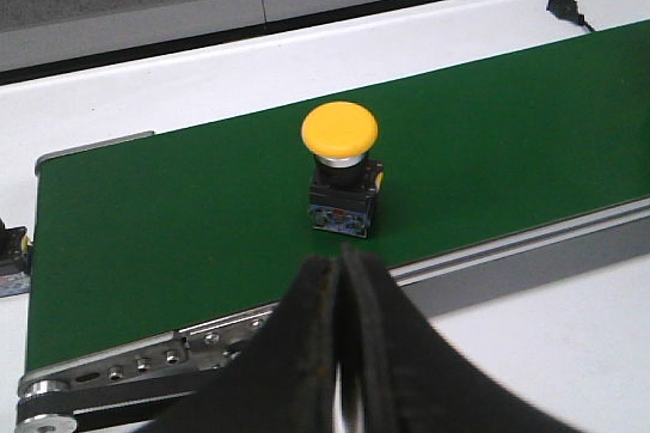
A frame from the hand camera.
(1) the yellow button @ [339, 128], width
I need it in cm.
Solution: 3.7 cm
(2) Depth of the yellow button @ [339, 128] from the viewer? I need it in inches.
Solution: 11.4 in
